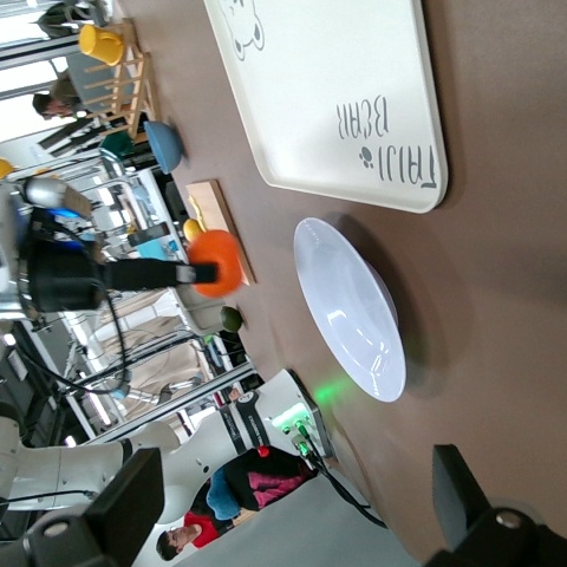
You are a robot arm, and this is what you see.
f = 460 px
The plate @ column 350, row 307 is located 38.9 cm from the end effector's fingertips.
